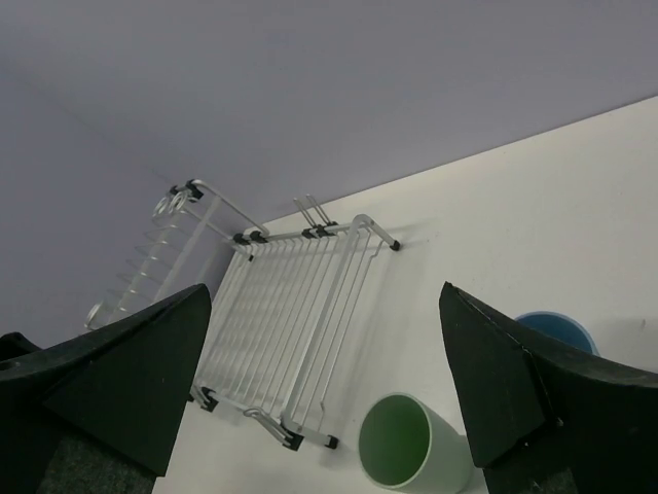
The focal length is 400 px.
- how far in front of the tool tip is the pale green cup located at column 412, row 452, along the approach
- Looks like 0.7 inches.
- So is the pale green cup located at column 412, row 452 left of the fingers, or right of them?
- Looks like right.
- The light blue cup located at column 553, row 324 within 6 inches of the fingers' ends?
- No.
